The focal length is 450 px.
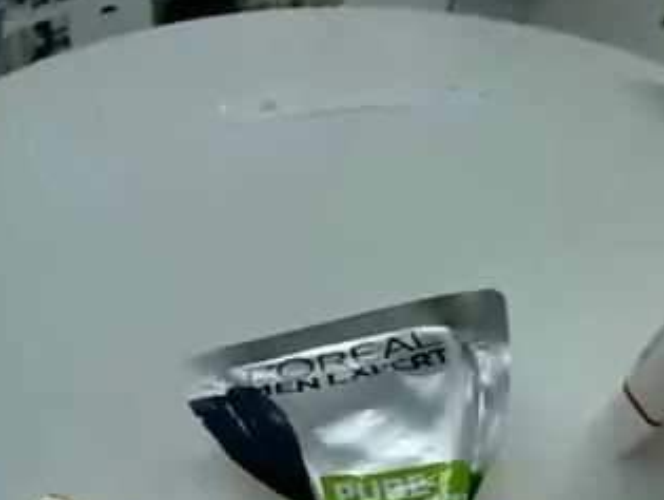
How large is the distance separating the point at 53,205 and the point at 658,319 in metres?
0.41

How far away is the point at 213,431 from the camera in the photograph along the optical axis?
124 mm

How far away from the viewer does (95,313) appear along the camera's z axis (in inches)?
8.08

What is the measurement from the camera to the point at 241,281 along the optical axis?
222mm

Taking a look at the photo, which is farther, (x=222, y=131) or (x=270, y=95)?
(x=270, y=95)

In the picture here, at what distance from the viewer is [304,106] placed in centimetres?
40.0

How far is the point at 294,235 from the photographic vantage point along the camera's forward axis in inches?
9.88

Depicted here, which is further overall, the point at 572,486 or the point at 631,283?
the point at 631,283

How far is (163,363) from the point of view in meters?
0.18

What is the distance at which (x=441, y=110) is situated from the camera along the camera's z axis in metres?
0.41

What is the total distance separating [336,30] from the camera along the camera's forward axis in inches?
26.71

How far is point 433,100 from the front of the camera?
43.2cm

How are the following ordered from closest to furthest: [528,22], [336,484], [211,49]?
[336,484]
[211,49]
[528,22]

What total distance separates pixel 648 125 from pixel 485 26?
0.50m

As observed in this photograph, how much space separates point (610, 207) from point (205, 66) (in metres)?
0.47

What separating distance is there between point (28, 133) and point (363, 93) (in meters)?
0.36

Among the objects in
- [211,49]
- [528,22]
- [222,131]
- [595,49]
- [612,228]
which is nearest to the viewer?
[612,228]

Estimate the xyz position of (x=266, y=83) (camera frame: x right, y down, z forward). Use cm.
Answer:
(-7.2, -18.0, 45.3)

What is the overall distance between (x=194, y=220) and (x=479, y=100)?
1.103ft

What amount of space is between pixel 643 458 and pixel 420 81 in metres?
0.44

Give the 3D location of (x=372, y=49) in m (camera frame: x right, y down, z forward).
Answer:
(0.047, -0.284, 0.581)

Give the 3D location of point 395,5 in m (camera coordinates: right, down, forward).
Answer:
(0.327, -1.511, 2.414)

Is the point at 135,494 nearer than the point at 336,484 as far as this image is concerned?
No
